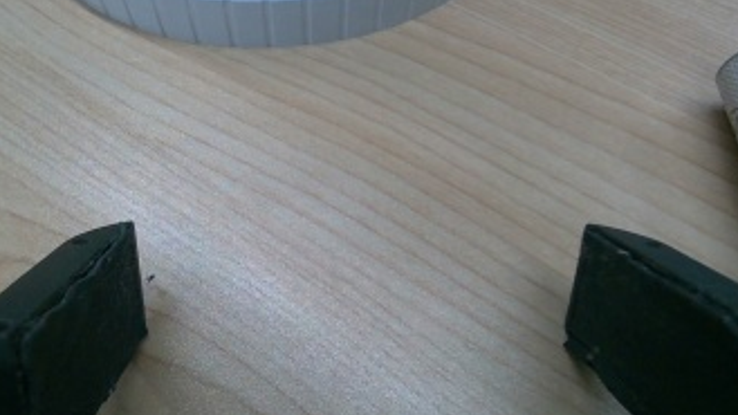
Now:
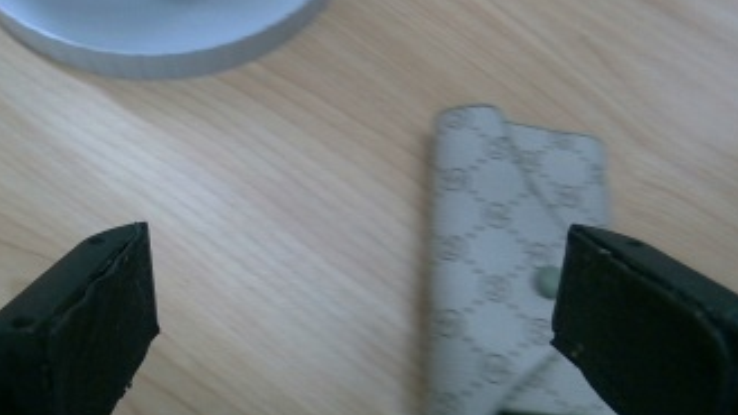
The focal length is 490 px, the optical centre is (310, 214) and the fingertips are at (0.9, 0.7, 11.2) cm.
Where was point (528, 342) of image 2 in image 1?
out of view
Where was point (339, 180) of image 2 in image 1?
[578, 168]
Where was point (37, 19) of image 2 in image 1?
out of view
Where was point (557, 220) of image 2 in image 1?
out of view
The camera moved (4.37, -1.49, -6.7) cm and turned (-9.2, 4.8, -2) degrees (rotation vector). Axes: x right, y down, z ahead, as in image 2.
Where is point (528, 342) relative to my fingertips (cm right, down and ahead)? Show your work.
In image 1: out of view, so can't triangulate
Depth by eye ~ 14.5 cm
Right of the camera = (x - centre x) * depth / focal length = (528 - 310) * 14.5 / 490 = 6.5 cm
Down from the camera = (y - centre y) * depth / focal length = (342 - 214) * 14.5 / 490 = 3.8 cm
From the fingertips = (right, down, depth) - fingertips = (6.5, 3.8, 14.5) - (0.9, 0.7, 11.2) = (5.6, 3.1, 3.3) cm
Between the fingers? no
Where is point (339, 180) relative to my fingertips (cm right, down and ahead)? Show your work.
In image 1: (578, 168)
Lens distortion: small
With the camera's turn undone = (578, 168) rotated by (9.2, -4.8, 2) degrees = (536, 99)
Shift in x = 536 - 339 = 197 px
Pixels from centre = 536 - 310 = 226 px
Depth = (focal length * move right - pixels from centre * move ahead) / shift = (490 * 4.37 - 226 * (-6.7)) / 197 = (2141.3 - (-1514.2)) / 197 = 3655.5 / 197 = 18.6 cm
Right of the camera = (x - centre x) * depth / focal length = (339 - 310) * 18.6 / 490 = 1.1 cm
Down from the camera = (y - centre y) * depth / focal length = (180 - 214) * 18.6 / 490 = -1.3 cm
From the fingertips = (right, down, depth) - fingertips = (1.1, -1.3, 18.6) - (0.9, 0.7, 11.2) = (0.2, -2.0, 7.4) cm
Between the fingers? no
